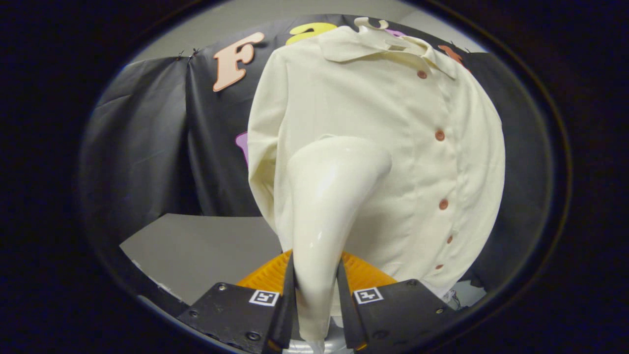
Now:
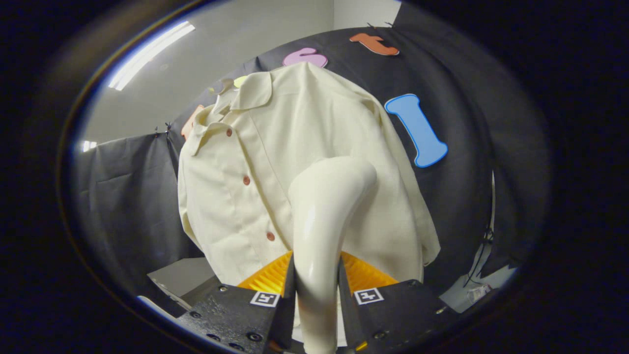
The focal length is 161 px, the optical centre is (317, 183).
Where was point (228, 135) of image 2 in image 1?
[414, 75]
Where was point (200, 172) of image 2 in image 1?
[357, 87]
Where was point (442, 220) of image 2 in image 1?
hidden
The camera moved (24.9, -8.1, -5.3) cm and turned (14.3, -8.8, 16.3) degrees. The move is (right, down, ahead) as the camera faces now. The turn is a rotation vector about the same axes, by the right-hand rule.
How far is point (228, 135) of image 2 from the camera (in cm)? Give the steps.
In image 1: (414, 75)
Lens distortion: too large to triangulate
Depth ≈ 21.6 cm
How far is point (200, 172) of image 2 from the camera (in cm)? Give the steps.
In image 1: (357, 87)
Lens distortion: too large to triangulate
Depth ≈ 23.2 cm
